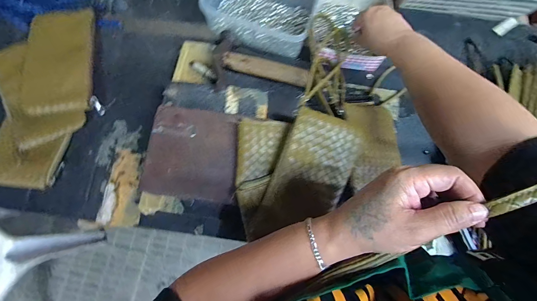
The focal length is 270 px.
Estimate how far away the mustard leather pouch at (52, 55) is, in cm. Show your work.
Endpoints: (56, 12), (56, 112)
True size: about 17.9 cm
Apparent size = 112 - 12 = 100 px
Depth = focal length * true size / apparent size = 270 * 17.9 / 100 = 48.3 cm
